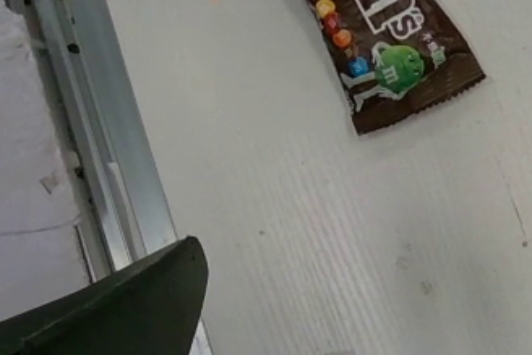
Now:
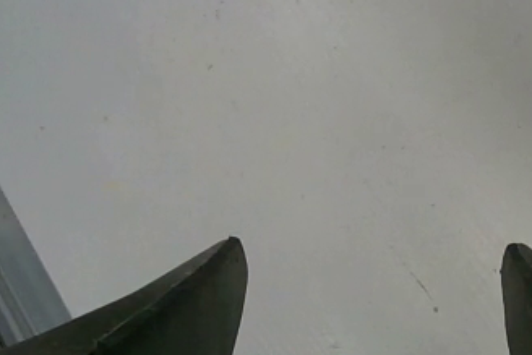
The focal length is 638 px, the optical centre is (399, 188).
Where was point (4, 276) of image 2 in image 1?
[83, 60]
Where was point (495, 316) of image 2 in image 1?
out of view
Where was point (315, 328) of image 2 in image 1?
[392, 222]
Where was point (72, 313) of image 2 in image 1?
[145, 126]
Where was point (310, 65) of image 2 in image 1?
out of view
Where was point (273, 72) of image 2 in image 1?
out of view
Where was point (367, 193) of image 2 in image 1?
[490, 95]
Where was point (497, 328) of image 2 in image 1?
out of view
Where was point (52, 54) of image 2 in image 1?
out of view
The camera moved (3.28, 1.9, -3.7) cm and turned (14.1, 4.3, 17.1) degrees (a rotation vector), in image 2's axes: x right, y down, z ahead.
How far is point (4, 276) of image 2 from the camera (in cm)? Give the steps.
In image 1: (83, 60)
Lens distortion: too large to triangulate
Depth by eye ~ 34.1 cm
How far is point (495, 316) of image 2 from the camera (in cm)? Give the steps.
In image 1: out of view, so can't triangulate
Depth by eye ~ 30.7 cm
